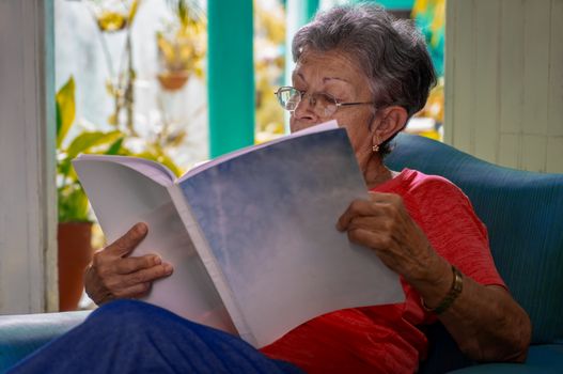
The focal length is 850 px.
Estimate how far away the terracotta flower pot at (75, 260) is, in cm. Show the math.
Endpoints: (75, 221), (75, 310)
Physical size ≈ 36.6 cm
Apparent size = 310 − 221 = 89 px
Distance = focal length × physical size / apparent size = 850 × 36.6 / 89 = 349.6 cm
